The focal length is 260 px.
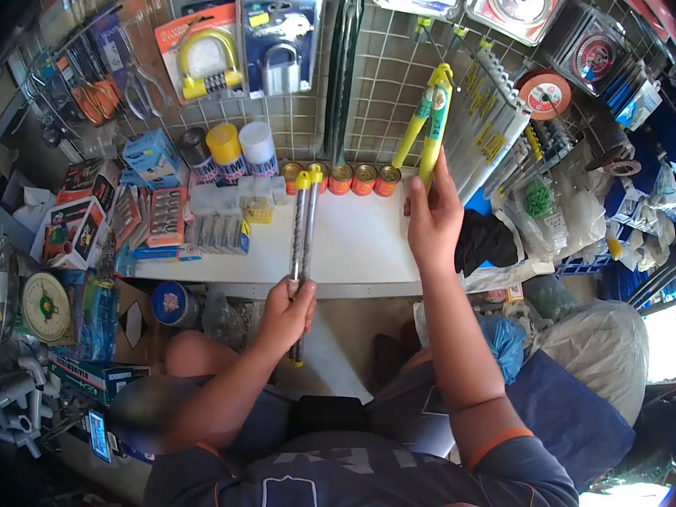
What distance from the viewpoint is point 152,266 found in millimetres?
519

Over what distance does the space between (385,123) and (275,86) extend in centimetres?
30.8

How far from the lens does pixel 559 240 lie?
48.1 cm

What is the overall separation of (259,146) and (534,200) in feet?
2.139

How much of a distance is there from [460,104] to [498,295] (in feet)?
2.070

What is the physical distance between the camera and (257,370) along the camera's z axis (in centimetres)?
35.3

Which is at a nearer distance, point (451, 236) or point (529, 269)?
point (451, 236)

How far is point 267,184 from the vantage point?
1.670ft

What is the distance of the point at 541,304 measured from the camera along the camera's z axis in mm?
781

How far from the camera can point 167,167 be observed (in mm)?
468

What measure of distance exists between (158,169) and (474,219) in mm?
720

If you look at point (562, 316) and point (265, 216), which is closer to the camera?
point (265, 216)

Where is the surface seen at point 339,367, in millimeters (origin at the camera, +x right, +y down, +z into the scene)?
(3, 389, 828)

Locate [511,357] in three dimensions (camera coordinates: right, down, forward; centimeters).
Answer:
(48.0, 29.7, 56.7)

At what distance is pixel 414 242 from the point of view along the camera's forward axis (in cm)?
32.6

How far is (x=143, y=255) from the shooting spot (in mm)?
508

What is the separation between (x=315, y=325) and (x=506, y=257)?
0.644m

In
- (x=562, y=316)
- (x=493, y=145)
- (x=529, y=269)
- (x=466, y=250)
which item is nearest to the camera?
(x=493, y=145)

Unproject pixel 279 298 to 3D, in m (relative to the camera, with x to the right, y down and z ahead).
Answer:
(-0.089, 0.068, 0.385)

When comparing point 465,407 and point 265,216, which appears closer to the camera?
point 465,407

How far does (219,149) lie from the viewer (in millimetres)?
432

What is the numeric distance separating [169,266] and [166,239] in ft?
0.240

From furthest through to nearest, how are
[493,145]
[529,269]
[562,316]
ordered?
[562,316] > [529,269] > [493,145]
